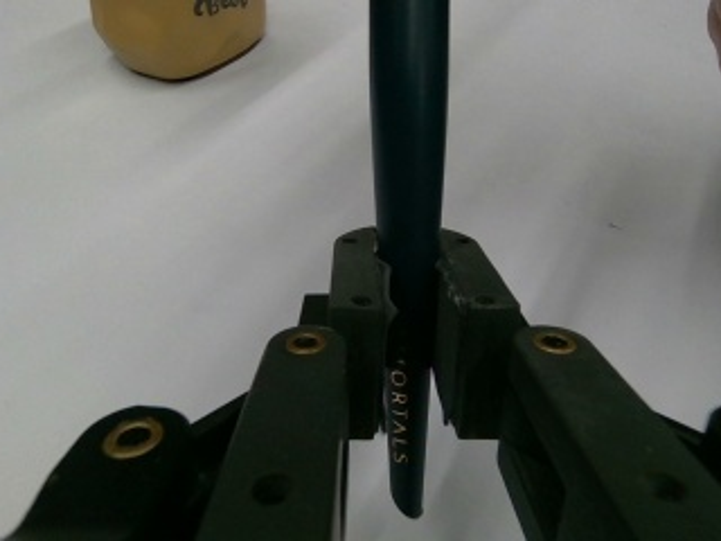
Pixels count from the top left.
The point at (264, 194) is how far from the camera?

About 0.192 metres.

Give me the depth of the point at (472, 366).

About 0.077 metres.

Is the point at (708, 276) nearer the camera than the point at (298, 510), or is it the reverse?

The point at (298, 510).

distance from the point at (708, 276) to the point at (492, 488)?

About 0.114 metres.

